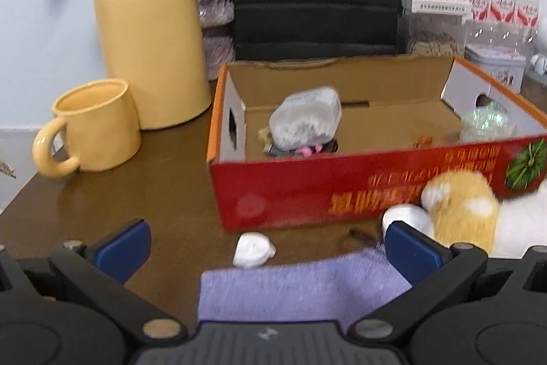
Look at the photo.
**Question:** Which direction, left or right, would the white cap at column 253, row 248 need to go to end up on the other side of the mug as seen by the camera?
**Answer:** Left.

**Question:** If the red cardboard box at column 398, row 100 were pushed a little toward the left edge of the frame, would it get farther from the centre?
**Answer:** No.

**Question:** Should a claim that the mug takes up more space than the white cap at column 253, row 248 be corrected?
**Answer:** No.

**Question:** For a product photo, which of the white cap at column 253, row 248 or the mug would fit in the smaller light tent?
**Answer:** The white cap.

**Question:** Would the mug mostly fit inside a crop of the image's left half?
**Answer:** Yes.

